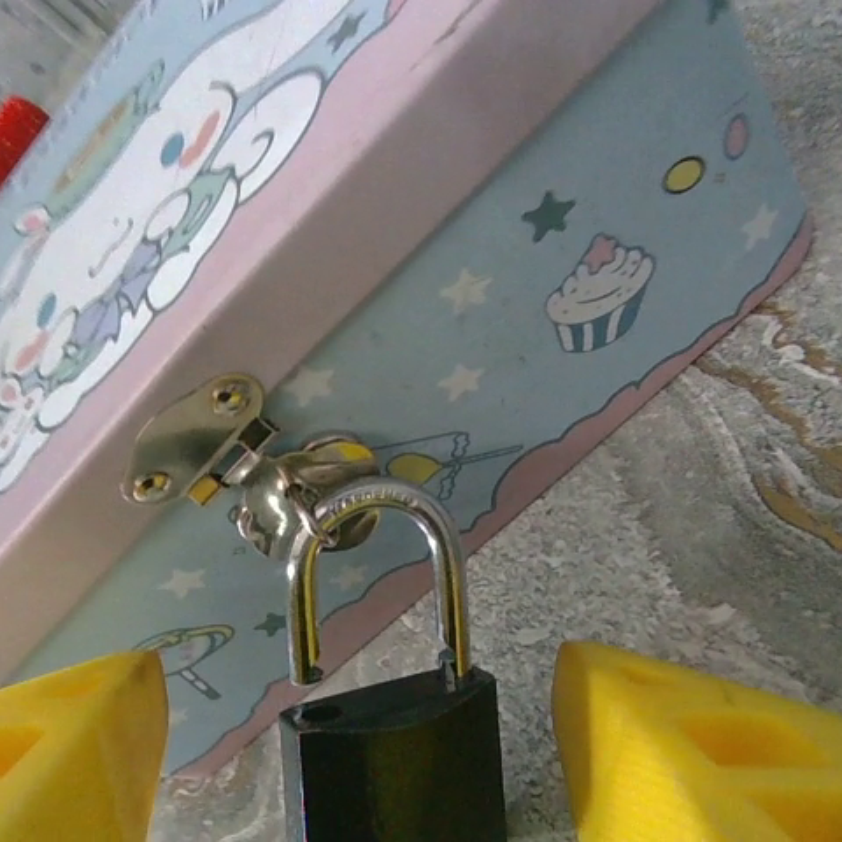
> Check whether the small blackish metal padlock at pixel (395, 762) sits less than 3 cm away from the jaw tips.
Yes
